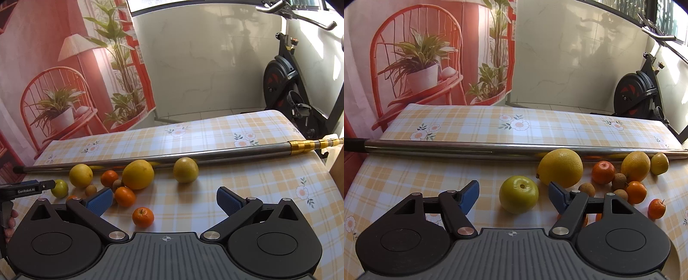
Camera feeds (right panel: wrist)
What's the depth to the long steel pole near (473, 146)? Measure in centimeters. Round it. From the viewpoint of this photo, the long steel pole near (473, 146) is 24 cm away.
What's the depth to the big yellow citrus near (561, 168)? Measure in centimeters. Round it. From the viewpoint of this photo, the big yellow citrus near (561, 168) is 20 cm away.
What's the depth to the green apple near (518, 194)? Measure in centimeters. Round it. From the viewpoint of this photo, the green apple near (518, 194) is 16 cm away.
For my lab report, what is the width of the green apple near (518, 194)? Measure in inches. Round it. The real width of the green apple near (518, 194) is roughly 2 in.
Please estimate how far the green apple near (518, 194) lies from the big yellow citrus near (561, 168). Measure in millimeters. distance from the green apple near (518, 194) to the big yellow citrus near (561, 168) is roughly 68 mm
